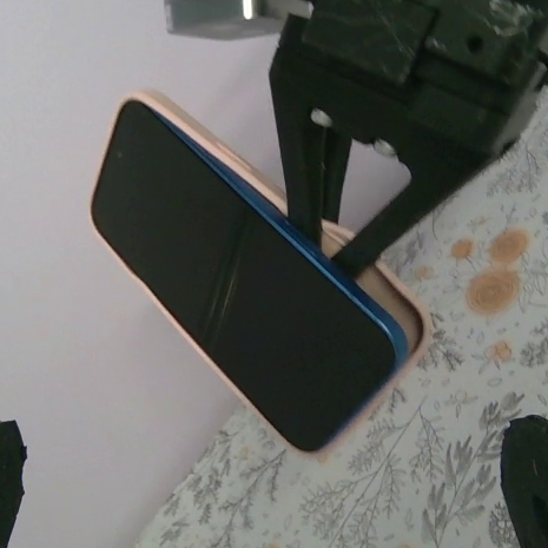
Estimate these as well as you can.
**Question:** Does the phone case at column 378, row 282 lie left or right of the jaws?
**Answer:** Right

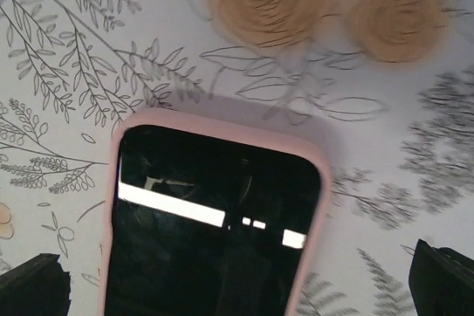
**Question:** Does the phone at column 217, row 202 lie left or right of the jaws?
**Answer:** Left

